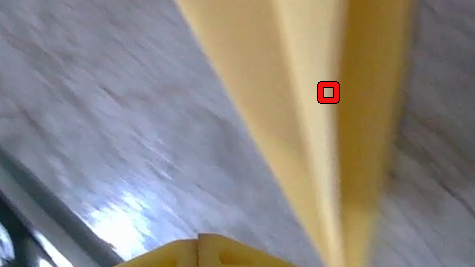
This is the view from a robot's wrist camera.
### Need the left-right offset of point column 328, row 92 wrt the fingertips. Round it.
My estimate is 3 centimeters right.

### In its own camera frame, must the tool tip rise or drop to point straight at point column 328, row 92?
Move up in the image.

